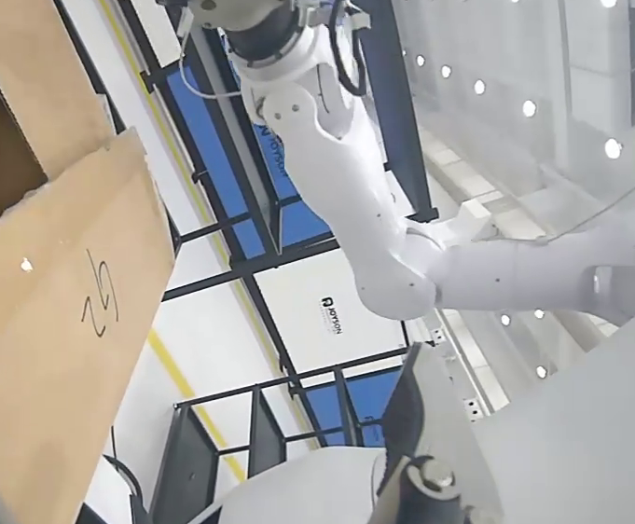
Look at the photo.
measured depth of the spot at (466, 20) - 5.20 m
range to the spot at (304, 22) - 0.39 m
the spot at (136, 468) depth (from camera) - 1.42 m
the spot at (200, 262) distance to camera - 2.77 m
